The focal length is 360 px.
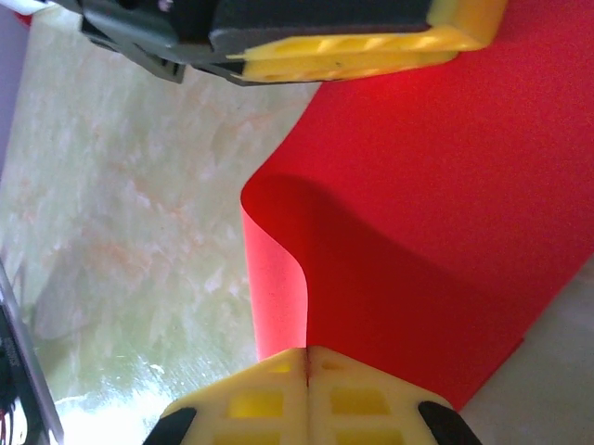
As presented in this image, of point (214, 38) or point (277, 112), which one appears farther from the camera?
point (277, 112)

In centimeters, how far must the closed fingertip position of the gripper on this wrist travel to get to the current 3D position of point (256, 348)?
5.6

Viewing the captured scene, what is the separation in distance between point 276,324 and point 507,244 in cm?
8.3

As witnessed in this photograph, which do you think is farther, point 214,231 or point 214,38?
point 214,231

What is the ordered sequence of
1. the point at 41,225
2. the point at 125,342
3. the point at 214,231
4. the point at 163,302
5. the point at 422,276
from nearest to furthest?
the point at 422,276 < the point at 214,231 < the point at 163,302 < the point at 125,342 < the point at 41,225

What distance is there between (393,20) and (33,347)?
1.317 ft

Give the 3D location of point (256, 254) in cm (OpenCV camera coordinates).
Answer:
(-1.7, 1.3, 14.5)

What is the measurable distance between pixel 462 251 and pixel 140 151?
0.198 m

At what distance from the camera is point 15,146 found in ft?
1.458

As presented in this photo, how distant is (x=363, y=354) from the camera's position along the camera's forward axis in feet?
0.360

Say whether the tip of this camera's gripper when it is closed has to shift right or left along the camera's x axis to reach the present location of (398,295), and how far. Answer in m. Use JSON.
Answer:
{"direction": "right", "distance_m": 0.027}

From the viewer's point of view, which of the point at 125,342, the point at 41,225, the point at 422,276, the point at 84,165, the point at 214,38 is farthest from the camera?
the point at 41,225

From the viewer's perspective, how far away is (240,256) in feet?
0.508

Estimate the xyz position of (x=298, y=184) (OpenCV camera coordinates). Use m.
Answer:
(0.000, -0.014, 0.132)

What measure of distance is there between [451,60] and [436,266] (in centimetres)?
5.8

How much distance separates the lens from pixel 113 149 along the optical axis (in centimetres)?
25.1

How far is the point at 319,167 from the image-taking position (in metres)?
0.126

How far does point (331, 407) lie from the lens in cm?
6.5

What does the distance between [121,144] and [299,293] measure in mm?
185

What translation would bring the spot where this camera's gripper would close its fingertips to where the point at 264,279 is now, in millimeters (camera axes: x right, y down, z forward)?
(-16, -14, 49)

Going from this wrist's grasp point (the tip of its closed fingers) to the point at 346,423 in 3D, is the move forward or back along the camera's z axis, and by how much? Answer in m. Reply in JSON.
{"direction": "back", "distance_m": 0.034}

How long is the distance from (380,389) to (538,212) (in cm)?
5.6

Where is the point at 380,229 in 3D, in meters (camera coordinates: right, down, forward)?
(0.025, 0.002, 0.110)

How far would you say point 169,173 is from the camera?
19.9 cm

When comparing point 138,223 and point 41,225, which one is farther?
point 41,225

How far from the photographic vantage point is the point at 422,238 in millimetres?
102

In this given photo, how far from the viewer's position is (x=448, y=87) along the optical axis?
10.0 cm
